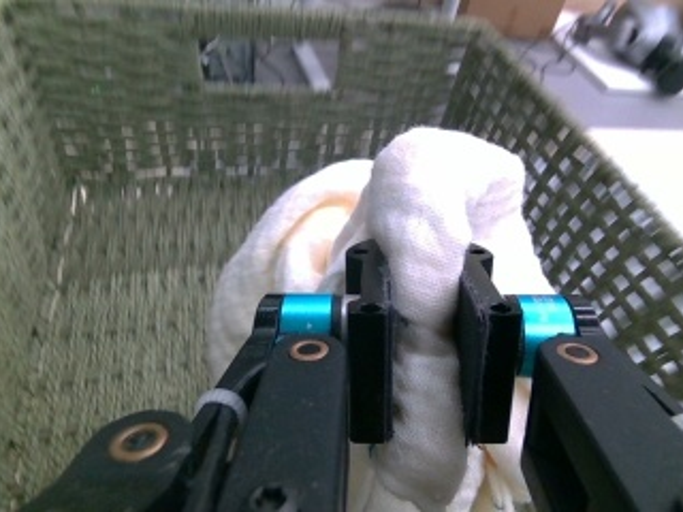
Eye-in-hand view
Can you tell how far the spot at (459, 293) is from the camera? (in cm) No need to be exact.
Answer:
9 cm from the camera.
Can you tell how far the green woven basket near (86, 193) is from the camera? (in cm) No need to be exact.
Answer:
30 cm from the camera.
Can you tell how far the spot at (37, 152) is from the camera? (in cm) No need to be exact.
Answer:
24 cm from the camera.
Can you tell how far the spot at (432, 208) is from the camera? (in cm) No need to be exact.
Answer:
9 cm from the camera.
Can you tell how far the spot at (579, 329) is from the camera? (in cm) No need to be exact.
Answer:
8 cm from the camera.
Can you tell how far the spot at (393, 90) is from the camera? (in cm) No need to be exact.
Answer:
30 cm from the camera.
